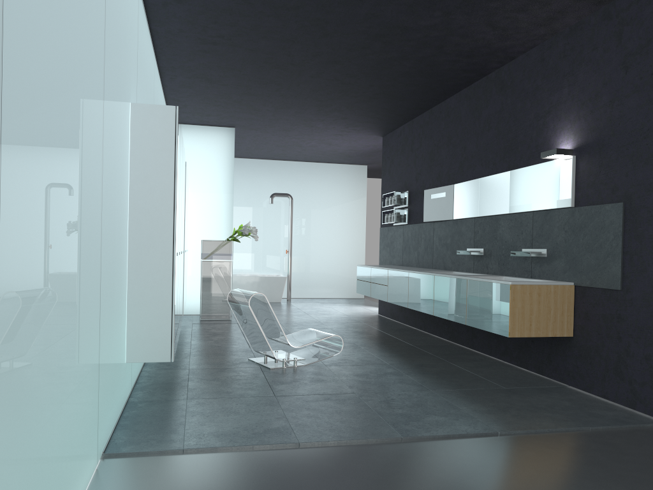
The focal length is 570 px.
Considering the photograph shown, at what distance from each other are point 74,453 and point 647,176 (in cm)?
486

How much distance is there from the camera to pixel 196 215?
36.9ft

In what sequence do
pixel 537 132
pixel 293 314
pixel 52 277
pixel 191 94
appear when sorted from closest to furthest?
pixel 52 277 < pixel 537 132 < pixel 191 94 < pixel 293 314

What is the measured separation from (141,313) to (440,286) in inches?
153

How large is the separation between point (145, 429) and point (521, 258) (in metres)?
4.66

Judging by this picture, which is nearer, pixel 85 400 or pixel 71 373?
pixel 71 373

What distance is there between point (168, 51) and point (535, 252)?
5.03 meters

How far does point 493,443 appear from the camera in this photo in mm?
4130

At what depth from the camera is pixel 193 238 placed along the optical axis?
11.2m

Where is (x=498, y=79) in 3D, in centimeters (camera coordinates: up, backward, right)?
(233, -742, 225)

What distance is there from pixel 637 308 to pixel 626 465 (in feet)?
5.69

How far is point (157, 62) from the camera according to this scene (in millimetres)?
7488

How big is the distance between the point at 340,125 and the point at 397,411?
7296 millimetres

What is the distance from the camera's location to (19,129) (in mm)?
1869

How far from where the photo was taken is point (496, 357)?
7.32 m

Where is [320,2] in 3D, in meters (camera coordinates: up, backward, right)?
(2.50, -5.56, -0.06)

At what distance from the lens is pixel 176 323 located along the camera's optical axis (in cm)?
550

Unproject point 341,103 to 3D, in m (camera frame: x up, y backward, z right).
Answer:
(2.54, -9.37, 0.25)

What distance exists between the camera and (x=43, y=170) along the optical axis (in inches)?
85.4

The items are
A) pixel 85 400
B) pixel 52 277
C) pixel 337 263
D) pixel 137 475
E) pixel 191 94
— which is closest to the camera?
pixel 52 277

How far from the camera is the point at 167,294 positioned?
193 inches

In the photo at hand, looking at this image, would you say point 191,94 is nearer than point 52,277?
No

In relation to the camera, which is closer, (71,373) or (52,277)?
(52,277)
